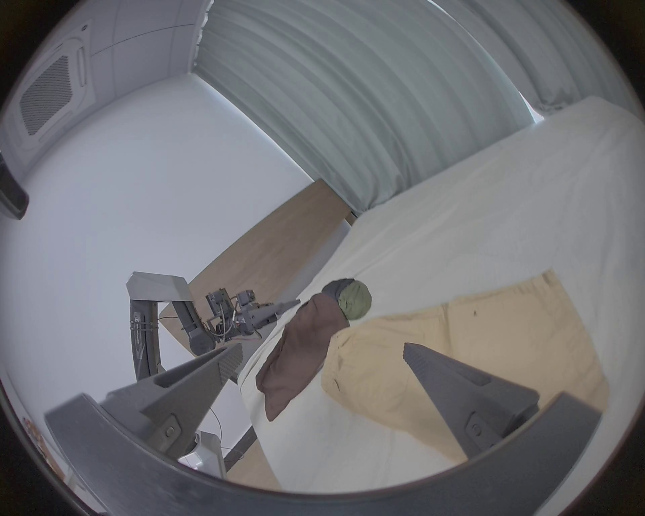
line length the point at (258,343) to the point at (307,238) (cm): 73.2
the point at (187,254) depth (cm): 82.7
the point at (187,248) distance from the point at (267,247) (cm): 47.1
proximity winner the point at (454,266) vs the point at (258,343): point at (454,266)
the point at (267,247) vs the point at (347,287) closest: point at (347,287)
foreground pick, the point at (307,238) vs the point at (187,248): point at (187,248)
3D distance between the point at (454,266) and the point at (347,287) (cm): 34.2
